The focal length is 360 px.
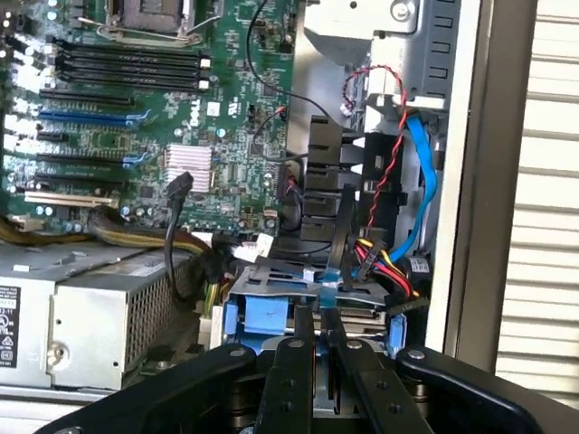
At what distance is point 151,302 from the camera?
254 millimetres

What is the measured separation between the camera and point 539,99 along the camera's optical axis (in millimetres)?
377

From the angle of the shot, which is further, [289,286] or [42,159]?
[42,159]

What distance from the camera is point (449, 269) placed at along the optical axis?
209 millimetres

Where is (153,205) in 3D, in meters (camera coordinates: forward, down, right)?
(0.360, -0.015, -0.138)

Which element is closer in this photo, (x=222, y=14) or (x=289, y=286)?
(x=289, y=286)

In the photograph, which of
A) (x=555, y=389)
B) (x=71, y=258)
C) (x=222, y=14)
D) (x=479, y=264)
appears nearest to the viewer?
(x=479, y=264)

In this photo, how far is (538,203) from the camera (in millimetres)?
385

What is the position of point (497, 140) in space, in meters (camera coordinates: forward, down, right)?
(0.205, -0.047, 0.121)

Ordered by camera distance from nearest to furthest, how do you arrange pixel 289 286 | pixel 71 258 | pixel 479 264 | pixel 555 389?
1. pixel 479 264
2. pixel 289 286
3. pixel 71 258
4. pixel 555 389

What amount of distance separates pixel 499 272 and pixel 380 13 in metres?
0.207

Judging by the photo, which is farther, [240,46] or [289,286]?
[240,46]

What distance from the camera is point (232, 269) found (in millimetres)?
315

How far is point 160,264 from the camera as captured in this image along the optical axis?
0.297 meters

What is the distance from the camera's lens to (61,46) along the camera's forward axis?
345 millimetres

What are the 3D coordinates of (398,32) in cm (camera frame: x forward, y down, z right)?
(27.0, -14.5, 8.4)

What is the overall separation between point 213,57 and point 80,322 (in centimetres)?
26.9

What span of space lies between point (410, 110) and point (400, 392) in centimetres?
19.4

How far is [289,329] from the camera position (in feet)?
0.747

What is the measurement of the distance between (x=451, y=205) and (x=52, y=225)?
0.368m

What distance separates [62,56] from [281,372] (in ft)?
1.282

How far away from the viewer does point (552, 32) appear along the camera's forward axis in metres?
0.371

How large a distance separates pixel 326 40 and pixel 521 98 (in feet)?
0.484
